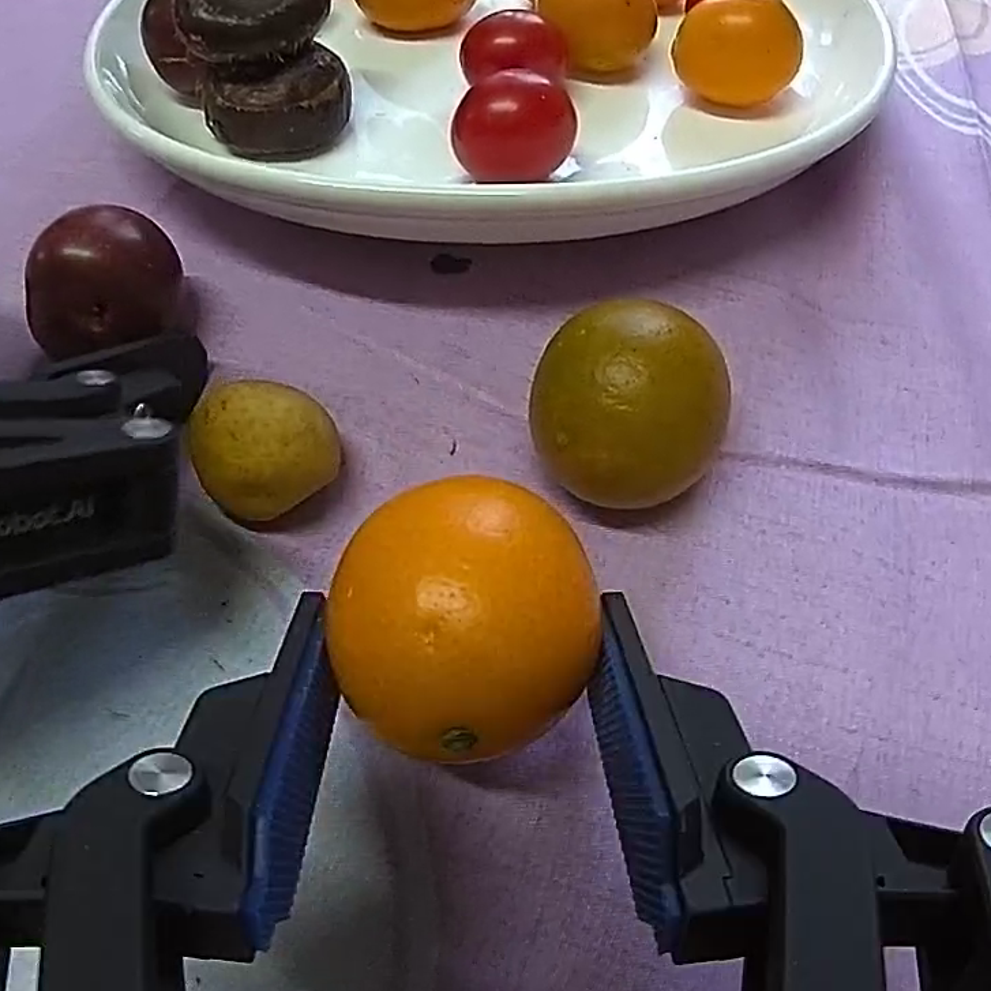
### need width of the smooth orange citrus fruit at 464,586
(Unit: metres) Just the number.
0.04

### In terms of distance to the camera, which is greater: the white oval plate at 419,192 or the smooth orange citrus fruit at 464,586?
white oval plate

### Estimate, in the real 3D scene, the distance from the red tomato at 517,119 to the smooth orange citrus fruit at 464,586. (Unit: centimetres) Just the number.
13

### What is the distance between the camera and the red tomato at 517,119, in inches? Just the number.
7

